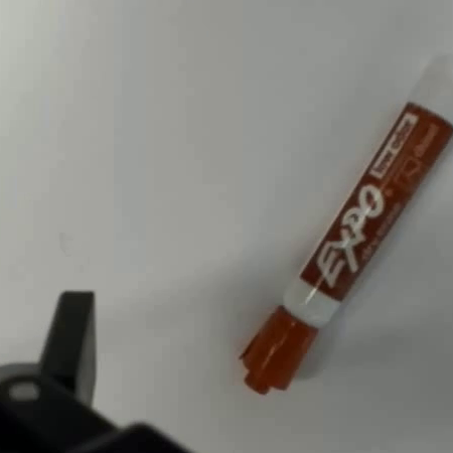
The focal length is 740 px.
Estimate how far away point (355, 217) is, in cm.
23.6
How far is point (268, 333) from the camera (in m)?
0.248
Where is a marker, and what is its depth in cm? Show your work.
Pixel: (373, 211)
Endpoints: (339, 211), (383, 240)
Span in the image = √((383 − 339)² + (240 − 211)²) = 53 px
Real span ≈ 1.7 cm
Distance from the camera = focal length × real span ÷ span in the image = 740 × 1.7 ÷ 53 = 23.7 cm
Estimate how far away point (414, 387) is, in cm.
25.6
